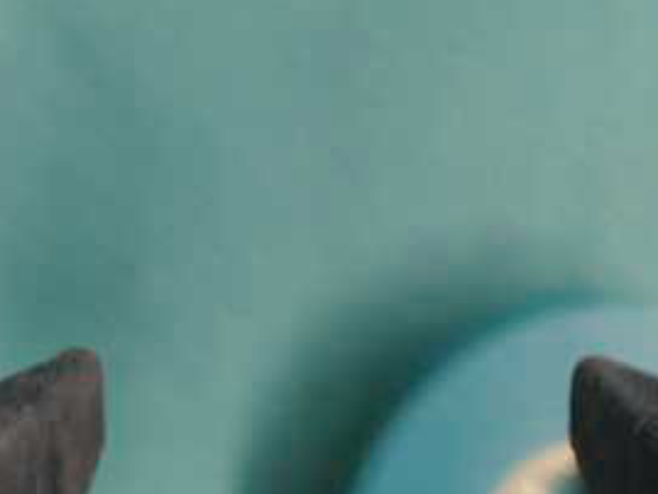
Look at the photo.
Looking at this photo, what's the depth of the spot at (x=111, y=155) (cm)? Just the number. 21.2
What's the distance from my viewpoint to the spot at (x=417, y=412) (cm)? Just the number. 21.2
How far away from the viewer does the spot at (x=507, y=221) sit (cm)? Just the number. 22.6
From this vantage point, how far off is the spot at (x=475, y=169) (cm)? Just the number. 22.5
